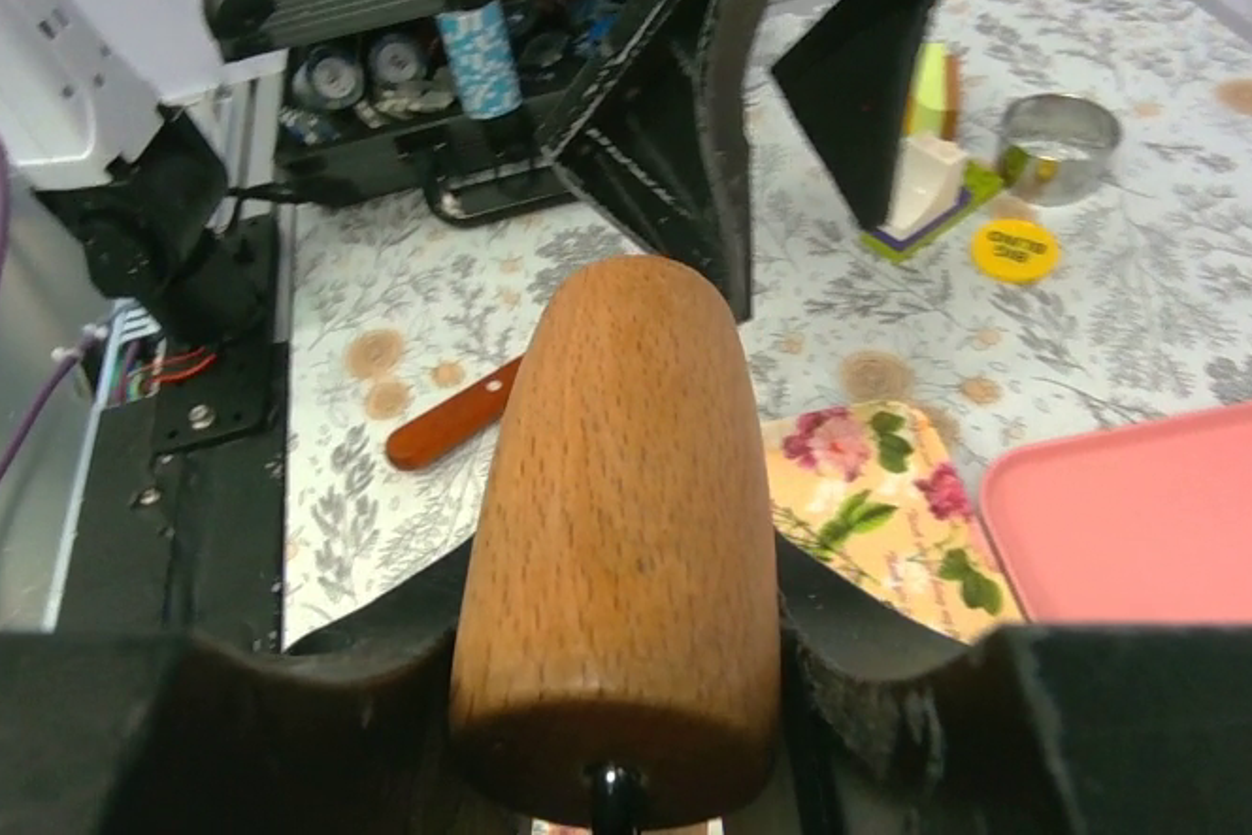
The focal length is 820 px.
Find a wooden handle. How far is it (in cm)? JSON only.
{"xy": [615, 660], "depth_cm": 6.7}
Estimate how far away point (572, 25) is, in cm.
60.0
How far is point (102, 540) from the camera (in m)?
0.453
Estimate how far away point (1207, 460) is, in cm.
39.5
